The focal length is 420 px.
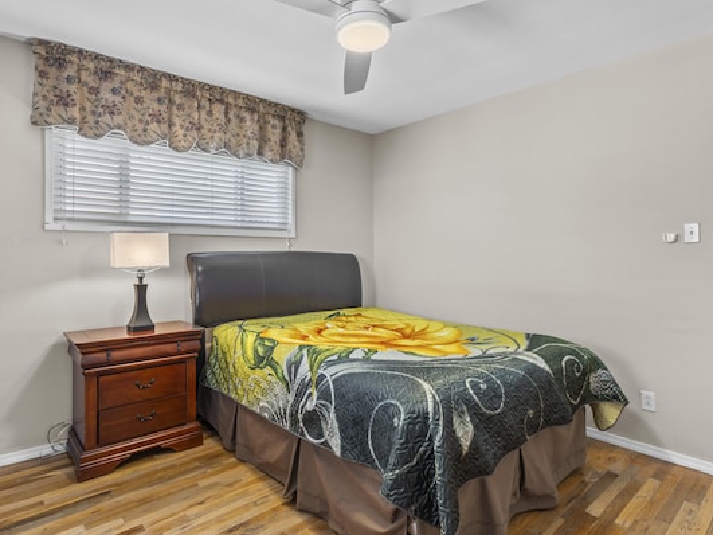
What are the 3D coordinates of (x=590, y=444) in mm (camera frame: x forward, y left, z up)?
(2843, -1558, -1179)

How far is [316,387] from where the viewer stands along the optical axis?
198 cm

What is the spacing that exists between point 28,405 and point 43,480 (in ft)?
1.62

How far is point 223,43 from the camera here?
2.53 m

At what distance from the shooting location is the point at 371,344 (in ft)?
7.64

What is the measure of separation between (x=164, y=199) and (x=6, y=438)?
1775 millimetres

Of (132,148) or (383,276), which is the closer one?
(132,148)

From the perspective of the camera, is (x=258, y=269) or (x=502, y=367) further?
(x=258, y=269)

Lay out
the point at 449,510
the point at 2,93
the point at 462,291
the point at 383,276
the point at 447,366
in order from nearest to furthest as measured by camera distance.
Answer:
the point at 449,510 → the point at 447,366 → the point at 2,93 → the point at 462,291 → the point at 383,276

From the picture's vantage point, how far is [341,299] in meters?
3.94

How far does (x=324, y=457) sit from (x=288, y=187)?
2489 mm

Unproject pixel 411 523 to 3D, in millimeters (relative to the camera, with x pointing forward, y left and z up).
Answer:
(1613, -209, -976)

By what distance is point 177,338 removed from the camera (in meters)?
2.64

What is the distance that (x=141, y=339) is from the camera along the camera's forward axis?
2.48 m

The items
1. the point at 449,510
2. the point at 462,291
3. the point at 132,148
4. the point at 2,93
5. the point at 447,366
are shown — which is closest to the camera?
the point at 449,510

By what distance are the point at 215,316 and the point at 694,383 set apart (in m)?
3.12

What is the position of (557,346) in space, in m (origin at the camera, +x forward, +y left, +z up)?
(2.29, -1.08, -0.42)

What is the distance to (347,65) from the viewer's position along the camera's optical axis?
2181 mm

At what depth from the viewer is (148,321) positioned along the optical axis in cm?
268

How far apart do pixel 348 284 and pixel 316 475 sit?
214 centimetres

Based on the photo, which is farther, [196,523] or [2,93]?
[2,93]

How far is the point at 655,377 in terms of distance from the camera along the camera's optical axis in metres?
2.67

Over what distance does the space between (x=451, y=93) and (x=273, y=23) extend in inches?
62.3
